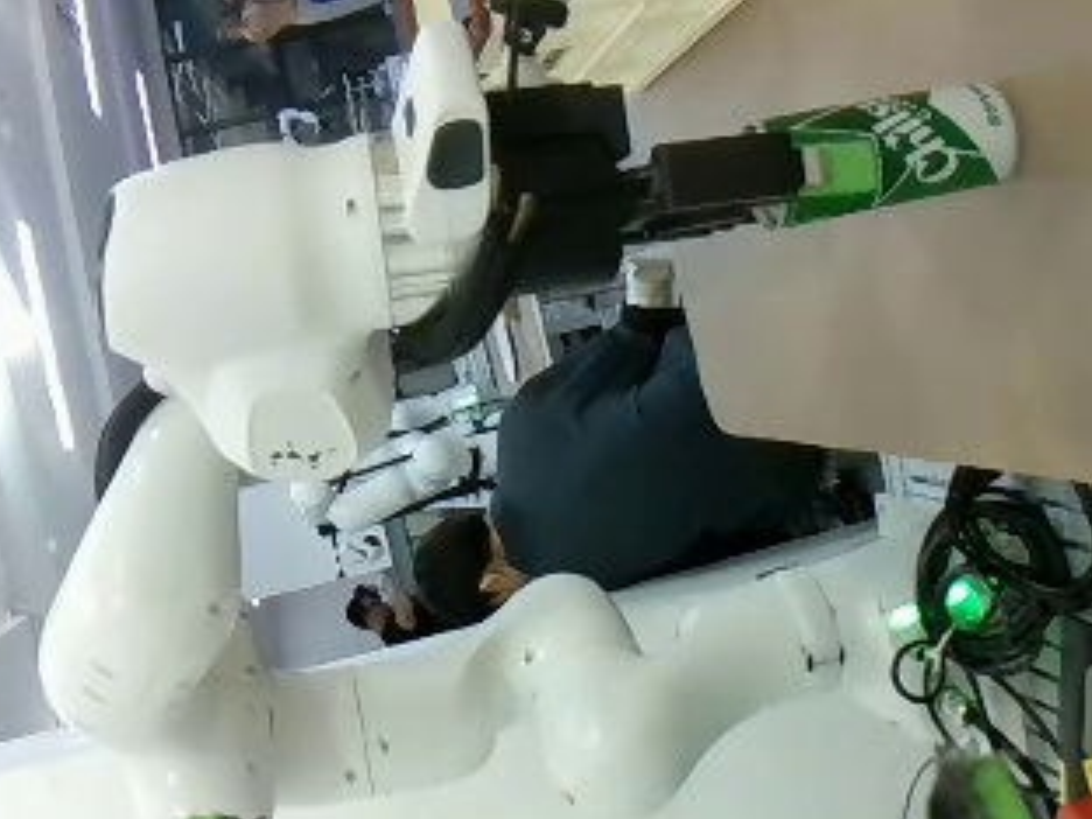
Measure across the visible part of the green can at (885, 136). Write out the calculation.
Real span ≈ 5.1 cm
Edges: (878, 100), (898, 203)
Apparent span = √((898 - 878)² + (203 - 100)²) = 105 px
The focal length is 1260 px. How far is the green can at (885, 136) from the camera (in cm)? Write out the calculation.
Depth = focal length × real span / apparent span = 1260 × 5.1 / 105 = 61.2 cm
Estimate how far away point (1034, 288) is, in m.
0.617
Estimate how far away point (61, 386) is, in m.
4.983
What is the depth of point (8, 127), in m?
4.779
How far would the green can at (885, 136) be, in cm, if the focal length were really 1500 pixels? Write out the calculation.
Depth = focal length × real span / apparent span = 1500 × 5.1 / 105 = 72.9 cm
